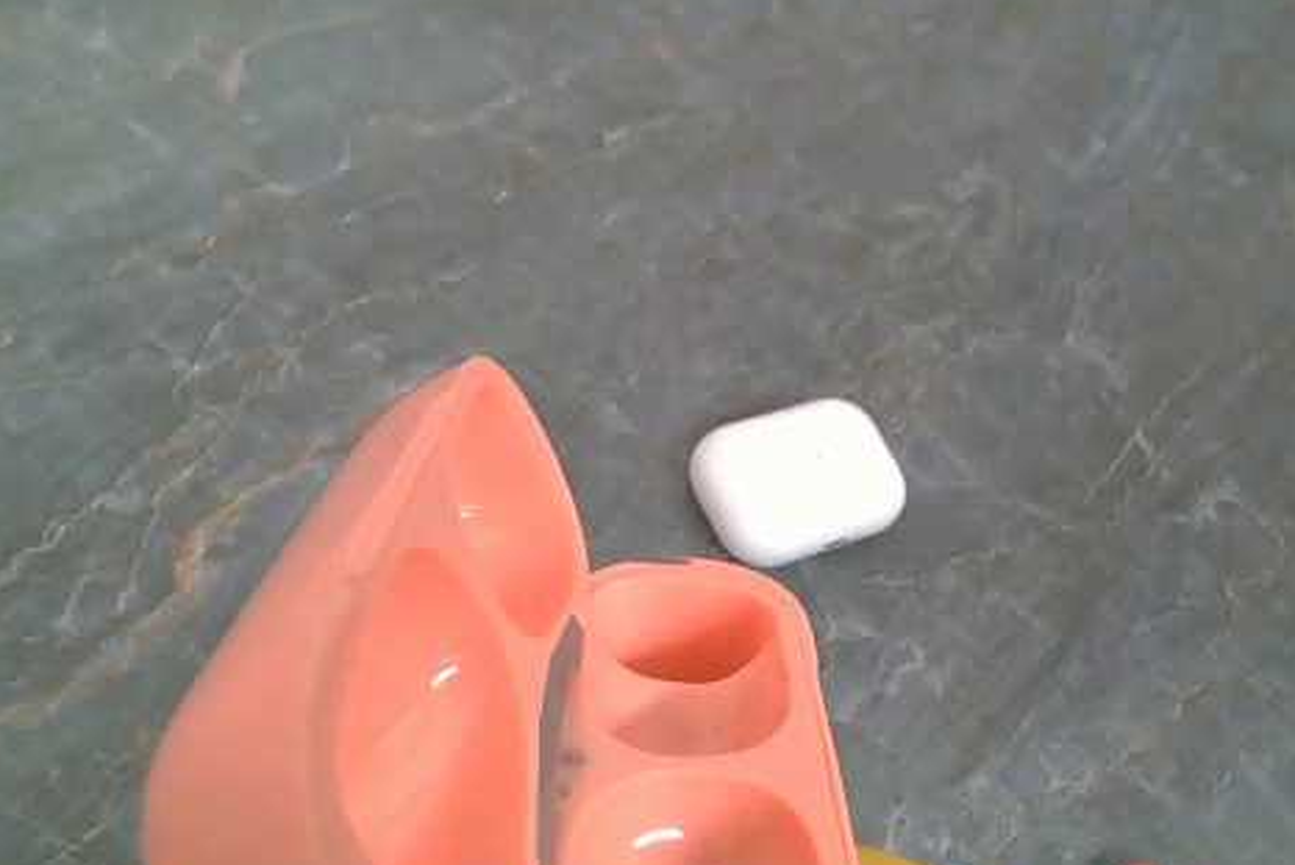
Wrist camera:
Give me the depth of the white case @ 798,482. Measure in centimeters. 30.6 centimeters
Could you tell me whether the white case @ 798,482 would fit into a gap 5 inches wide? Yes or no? Yes
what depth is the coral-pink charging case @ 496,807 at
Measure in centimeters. 6.5 centimeters
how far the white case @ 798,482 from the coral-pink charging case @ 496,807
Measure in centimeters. 24.6 centimeters
